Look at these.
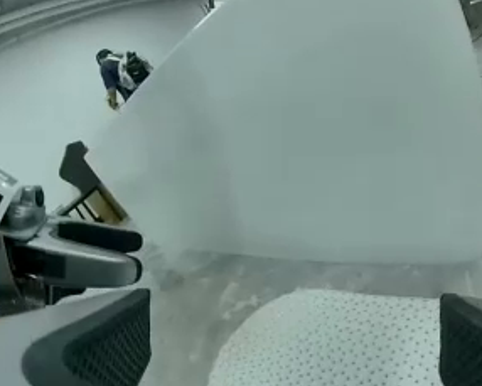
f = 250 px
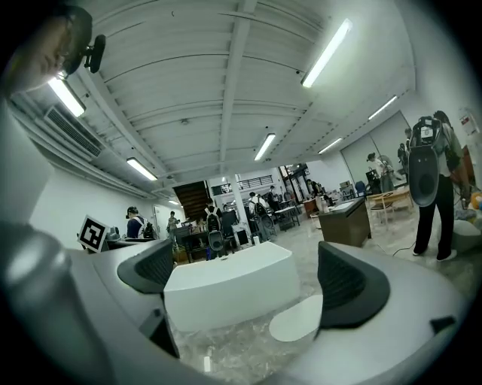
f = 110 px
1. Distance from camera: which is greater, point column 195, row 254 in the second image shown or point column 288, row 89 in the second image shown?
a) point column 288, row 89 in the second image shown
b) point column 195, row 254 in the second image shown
b) point column 195, row 254 in the second image shown
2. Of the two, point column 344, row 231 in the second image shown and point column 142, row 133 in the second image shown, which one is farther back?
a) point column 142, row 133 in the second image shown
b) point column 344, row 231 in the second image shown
a) point column 142, row 133 in the second image shown
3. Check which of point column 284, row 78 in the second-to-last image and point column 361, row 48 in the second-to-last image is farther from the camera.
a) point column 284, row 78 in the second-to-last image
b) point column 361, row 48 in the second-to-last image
a) point column 284, row 78 in the second-to-last image
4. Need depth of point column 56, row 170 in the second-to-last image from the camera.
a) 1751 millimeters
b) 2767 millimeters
b) 2767 millimeters
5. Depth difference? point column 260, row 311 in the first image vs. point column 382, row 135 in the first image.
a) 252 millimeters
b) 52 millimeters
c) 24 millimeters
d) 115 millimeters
a) 252 millimeters
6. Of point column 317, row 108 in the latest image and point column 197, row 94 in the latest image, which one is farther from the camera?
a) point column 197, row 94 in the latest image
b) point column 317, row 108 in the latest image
b) point column 317, row 108 in the latest image
